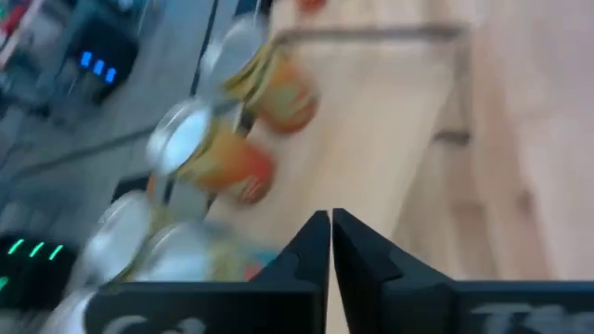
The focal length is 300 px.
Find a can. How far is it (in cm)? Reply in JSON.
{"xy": [199, 152], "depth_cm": 23.0}
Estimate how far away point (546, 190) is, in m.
0.316
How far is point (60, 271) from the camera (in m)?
2.248
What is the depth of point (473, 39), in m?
0.428
